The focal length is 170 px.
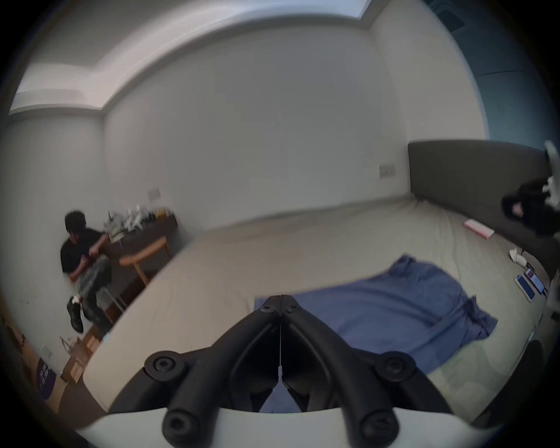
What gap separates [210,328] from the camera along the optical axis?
431 millimetres

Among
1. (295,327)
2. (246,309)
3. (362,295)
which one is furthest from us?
(246,309)

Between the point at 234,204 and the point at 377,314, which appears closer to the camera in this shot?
the point at 377,314

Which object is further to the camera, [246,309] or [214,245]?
[214,245]

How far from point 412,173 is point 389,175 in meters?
0.24

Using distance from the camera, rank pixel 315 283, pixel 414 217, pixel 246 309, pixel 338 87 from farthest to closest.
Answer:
pixel 338 87 > pixel 414 217 > pixel 315 283 > pixel 246 309

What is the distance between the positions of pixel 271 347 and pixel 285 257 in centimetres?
70.2

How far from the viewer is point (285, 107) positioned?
1084 mm

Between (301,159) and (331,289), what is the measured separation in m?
1.02

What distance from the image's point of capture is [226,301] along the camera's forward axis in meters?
0.55

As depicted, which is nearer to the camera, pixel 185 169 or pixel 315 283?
pixel 315 283

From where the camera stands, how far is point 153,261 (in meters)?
1.08

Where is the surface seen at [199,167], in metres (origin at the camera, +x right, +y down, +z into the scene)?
(-0.686, -0.486, 1.256)

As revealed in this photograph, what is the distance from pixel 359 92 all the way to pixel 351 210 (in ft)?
3.39

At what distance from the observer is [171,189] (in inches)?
52.00

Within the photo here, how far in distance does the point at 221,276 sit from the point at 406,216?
3.761 feet

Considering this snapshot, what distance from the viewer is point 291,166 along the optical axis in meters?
1.25

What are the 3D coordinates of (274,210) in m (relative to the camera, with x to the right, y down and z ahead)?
(-0.045, -0.119, 1.372)

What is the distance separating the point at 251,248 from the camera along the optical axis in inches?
36.97

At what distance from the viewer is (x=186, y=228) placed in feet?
4.76

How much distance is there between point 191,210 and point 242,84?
1.20 meters

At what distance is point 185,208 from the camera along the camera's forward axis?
1.38 metres

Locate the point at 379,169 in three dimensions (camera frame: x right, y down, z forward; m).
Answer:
(0.864, -0.476, 1.221)
